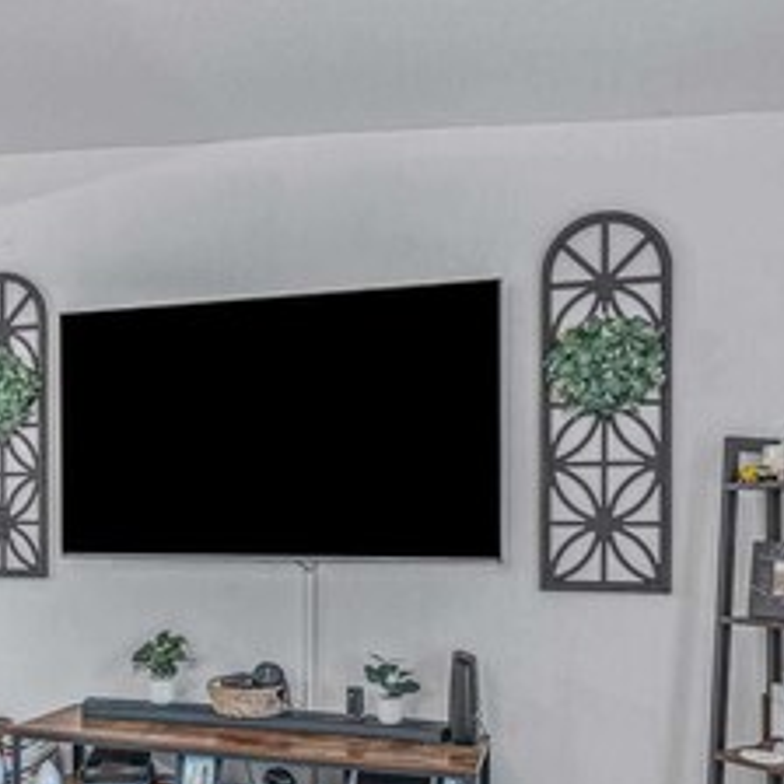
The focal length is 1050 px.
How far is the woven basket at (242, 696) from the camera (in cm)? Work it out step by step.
Edge pixels: (207, 696), (287, 705)
Actual span ≈ 24.3 cm
Span in the image = √((287 - 207)² + (705 - 696)²) = 81 px
Distance from the camera = focal length × actual span / span in the image = 1050 × 24.3 / 81 = 315.0 cm
